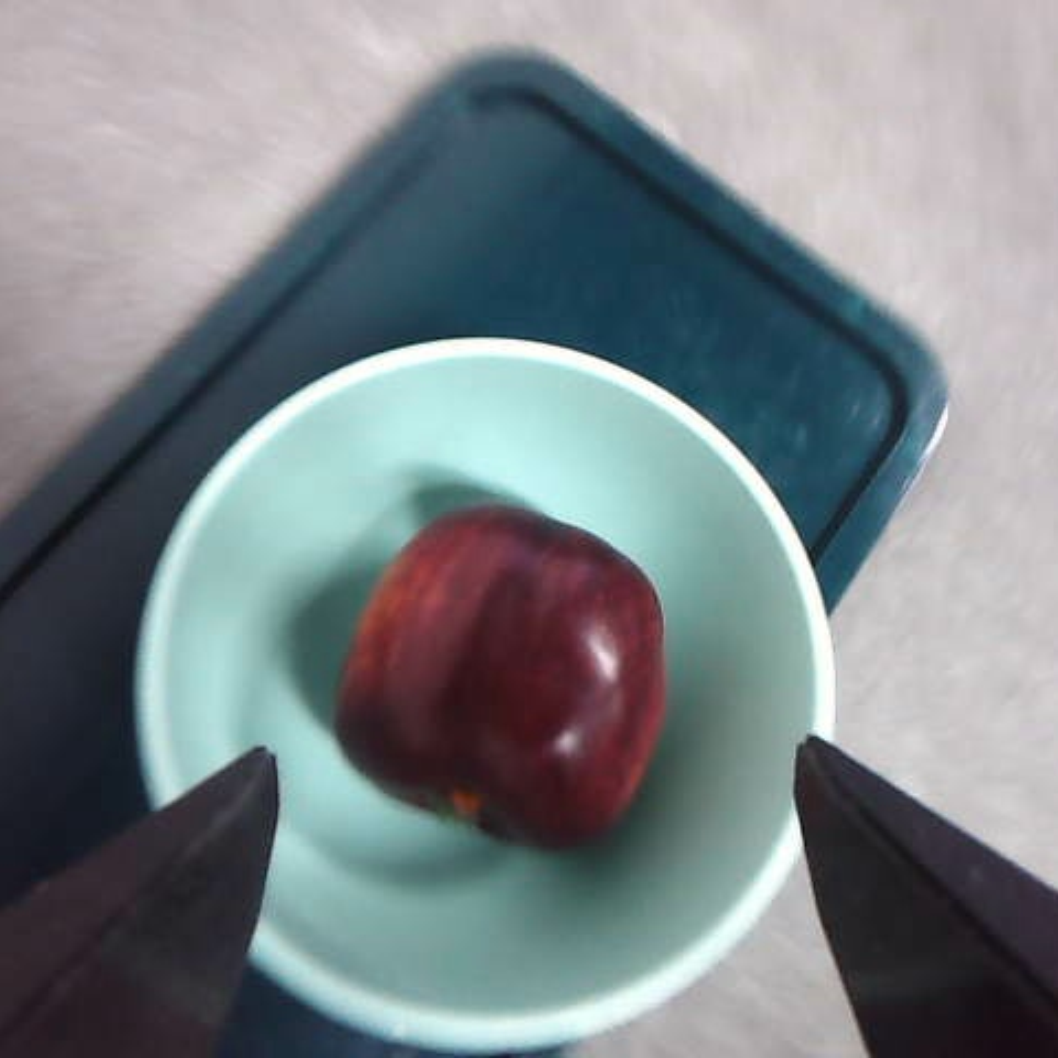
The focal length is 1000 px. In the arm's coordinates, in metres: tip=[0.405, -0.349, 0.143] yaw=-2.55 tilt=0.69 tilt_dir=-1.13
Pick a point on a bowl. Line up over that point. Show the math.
Bowl: pixel (219, 640)
Spot straight below the gripper: (504, 804)
Offset right in the picture ≈ -0.054 m
Offset up in the picture ≈ 0.030 m
Picture right, in the arm's axes = (cos(yaw), sin(yaw)) = (cos(-2.55), sin(-2.55)) = (-0.830, -0.558)
Picture up, in the arm's axes = (-sin(yaw), cos(yaw)) = (0.558, -0.830)
Move = offset right × picture right + offset up × picture up = -0.054 × (-0.830, -0.558) + 0.030 × (0.558, -0.830) = (0.062, 0.005) m
New position = tip + move = (0.405, -0.349) + (0.062, 0.005) = (0.467, -0.344) m
Length of the move = √(0.062² + 0.005²) = 0.062 m
Lined up to begin with (within 0.02 m)? 0.062 ≥ 0.02, so no
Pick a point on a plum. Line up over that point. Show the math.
Plum: pixel (505, 673)
Spot straight below the gripper: (504, 804)
Offset right in the picture ≈ -0.001 m
Offset up in the picture ≈ 0.022 m
Picture right, in the arm's axes = (cos(yaw), sin(yaw)) = (cos(-2.55), sin(-2.55)) = (-0.830, -0.558)
Picture up, in the arm's axes = (-sin(yaw), cos(yaw)) = (0.558, -0.830)
Move = offset right × picture right + offset up × picture up = -0.001 × (-0.830, -0.558) + 0.022 × (0.558, -0.830) = (0.013, -0.018) m
New position = tip + move = (0.405, -0.349) + (0.013, -0.018) = (0.418, -0.367) m
Length of the move = √(0.013² + (-0.018)²) = 0.022 m
Lined up to begin with (within 0.02 m)? 0.022 ≥ 0.02, so no
